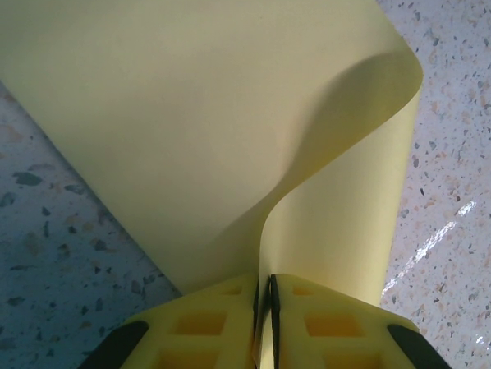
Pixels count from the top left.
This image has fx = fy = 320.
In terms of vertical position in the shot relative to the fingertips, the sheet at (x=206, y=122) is further up.
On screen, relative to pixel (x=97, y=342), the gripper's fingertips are higher.
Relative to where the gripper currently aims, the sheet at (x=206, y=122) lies 0.016 m left and 0.046 m up.
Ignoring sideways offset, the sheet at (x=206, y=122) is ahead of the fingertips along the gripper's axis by 0.012 m.
